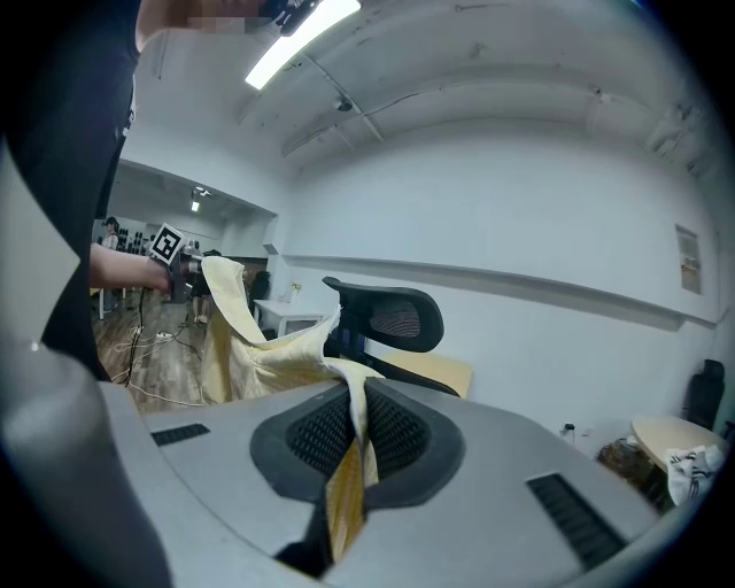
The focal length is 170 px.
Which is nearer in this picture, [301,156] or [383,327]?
[383,327]

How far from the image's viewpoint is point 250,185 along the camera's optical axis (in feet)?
7.03

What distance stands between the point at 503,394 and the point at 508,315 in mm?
648

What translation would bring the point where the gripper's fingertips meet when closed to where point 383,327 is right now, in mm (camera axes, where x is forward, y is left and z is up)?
(294, -46, -28)

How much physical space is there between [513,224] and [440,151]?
102.2cm

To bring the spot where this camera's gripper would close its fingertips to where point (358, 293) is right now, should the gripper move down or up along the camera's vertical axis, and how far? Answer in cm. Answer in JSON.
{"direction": "up", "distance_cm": 5.3}

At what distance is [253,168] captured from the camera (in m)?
2.08

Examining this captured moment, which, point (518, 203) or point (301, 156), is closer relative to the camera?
point (518, 203)

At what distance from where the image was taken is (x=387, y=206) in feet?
5.45

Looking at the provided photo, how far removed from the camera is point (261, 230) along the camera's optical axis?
11.251 ft

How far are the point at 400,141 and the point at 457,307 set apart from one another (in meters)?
1.93

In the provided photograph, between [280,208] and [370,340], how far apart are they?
2.60m

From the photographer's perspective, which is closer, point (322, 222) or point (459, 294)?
point (459, 294)

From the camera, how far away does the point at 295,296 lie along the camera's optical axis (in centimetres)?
258.2

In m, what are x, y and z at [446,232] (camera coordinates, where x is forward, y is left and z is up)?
(1.325, -0.661, 0.505)

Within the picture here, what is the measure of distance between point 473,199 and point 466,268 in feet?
1.94

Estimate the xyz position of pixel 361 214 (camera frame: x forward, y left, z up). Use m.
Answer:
(1.846, 0.058, 0.888)

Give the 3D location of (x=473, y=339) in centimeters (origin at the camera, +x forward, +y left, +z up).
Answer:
(126.1, -87.3, -37.4)

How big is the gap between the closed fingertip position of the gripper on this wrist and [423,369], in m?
1.19

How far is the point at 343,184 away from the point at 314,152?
3.243ft

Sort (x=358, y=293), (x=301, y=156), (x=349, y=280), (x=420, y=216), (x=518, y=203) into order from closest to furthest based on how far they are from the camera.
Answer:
(x=358, y=293), (x=518, y=203), (x=420, y=216), (x=349, y=280), (x=301, y=156)

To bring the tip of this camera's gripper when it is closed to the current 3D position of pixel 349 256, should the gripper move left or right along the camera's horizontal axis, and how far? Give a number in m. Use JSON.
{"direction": "left", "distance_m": 0.178}

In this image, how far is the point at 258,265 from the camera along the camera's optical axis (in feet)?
10.27

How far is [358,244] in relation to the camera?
1833 mm

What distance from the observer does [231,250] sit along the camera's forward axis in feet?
15.32

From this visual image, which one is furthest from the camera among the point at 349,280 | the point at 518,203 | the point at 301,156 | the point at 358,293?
the point at 301,156

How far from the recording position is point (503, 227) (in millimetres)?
1071
